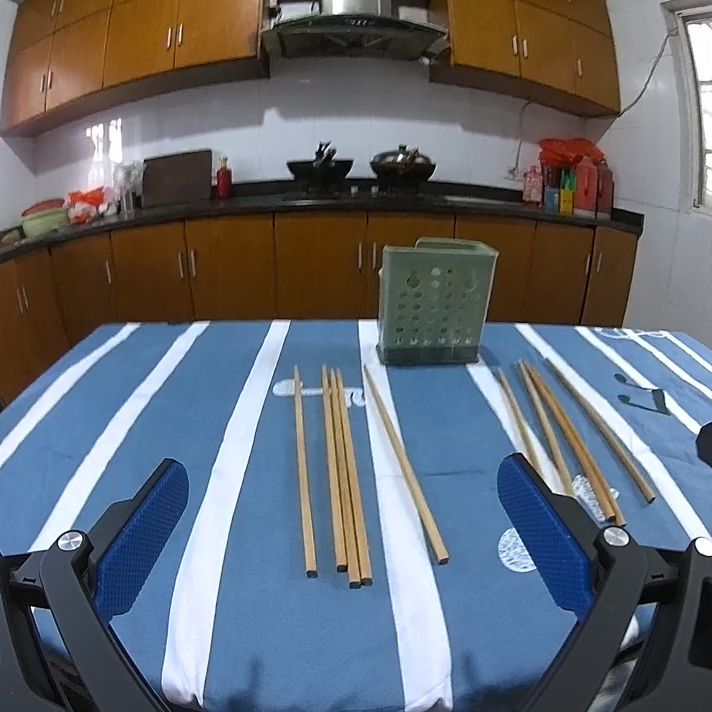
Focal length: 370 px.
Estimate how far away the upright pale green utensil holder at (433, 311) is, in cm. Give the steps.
Real size ≈ 15.9 cm
Opposite edges: (434, 364), (440, 237)
Size in pixels = √((440 - 434)² + (364 - 237)²) = 127 px
Depth = focal length × real size / size in pixels = 370 × 15.9 / 127 = 46.3 cm
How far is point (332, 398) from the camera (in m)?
0.378
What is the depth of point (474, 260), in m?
0.394
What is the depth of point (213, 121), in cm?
167.3
